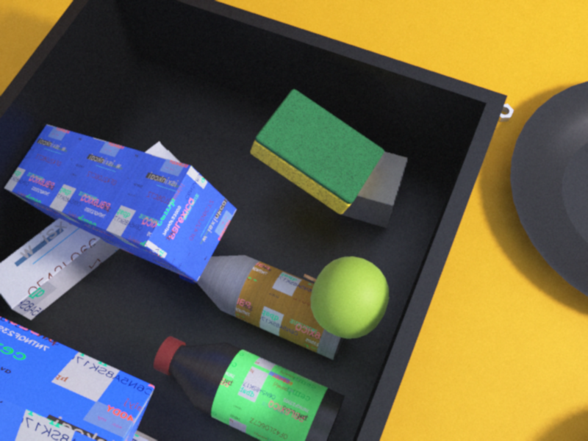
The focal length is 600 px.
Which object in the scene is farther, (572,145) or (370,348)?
(572,145)

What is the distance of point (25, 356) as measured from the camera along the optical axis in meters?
0.40

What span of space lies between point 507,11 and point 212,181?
39.3 cm

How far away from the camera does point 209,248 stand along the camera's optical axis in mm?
497

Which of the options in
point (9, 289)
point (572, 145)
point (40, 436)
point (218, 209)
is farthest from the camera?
point (572, 145)

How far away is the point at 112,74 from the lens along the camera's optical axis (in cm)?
64.2

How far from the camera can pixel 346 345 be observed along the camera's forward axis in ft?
1.77

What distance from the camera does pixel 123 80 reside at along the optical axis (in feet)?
2.19

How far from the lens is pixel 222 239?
1.921ft

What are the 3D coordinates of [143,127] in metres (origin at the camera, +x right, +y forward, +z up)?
(-0.160, 0.641, 0.099)

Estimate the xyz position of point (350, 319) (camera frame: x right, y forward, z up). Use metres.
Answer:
(0.041, 0.441, -0.073)

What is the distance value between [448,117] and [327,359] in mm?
241

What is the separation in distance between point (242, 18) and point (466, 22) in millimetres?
284

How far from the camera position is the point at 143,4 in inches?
23.07

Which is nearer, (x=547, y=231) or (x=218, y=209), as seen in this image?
(x=218, y=209)

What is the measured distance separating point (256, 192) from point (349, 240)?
4.15 inches

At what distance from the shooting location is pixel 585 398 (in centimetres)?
51.6
